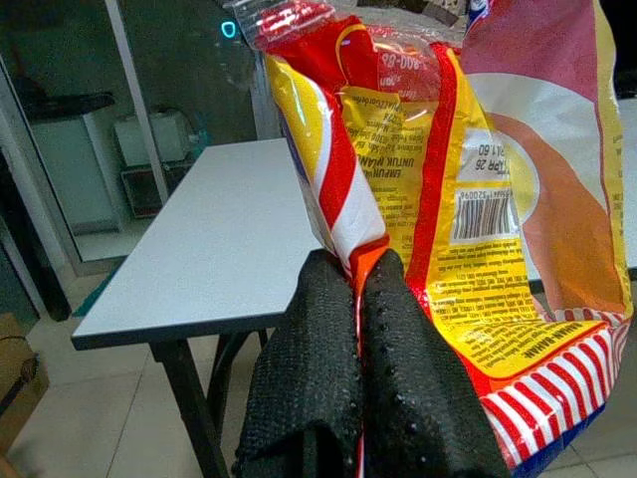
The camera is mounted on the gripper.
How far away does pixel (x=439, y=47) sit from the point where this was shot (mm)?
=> 119 millimetres
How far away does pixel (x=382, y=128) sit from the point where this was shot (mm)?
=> 113 millimetres
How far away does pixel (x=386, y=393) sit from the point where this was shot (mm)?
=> 59 millimetres
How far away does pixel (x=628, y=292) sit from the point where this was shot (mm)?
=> 131 millimetres
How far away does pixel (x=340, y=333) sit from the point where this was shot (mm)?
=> 64 millimetres
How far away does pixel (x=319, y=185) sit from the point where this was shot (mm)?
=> 83 millimetres
